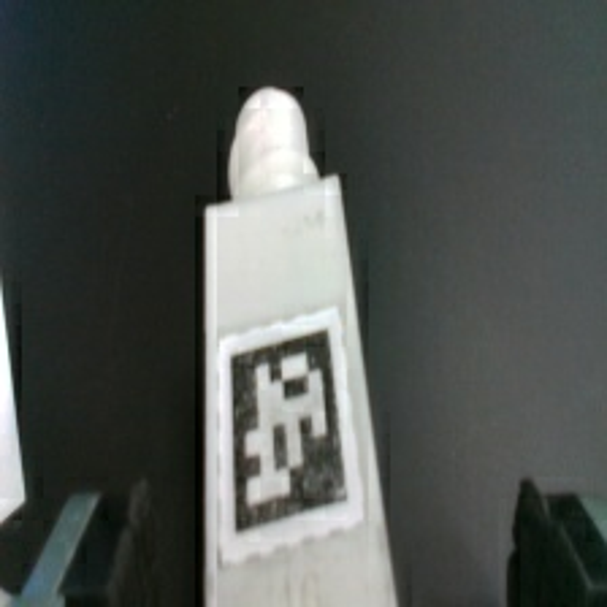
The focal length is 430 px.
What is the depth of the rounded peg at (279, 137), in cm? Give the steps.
Actual size ≈ 2.0 cm
Edges: (231, 148), (307, 131)
Apparent size = √((307 - 231)² + (148 - 131)²) = 78 px
Depth = focal length × actual size / apparent size = 430 × 2.0 / 78 = 11.0 cm
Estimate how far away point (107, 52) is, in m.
0.163
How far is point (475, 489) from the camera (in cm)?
10.2
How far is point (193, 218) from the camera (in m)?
0.134
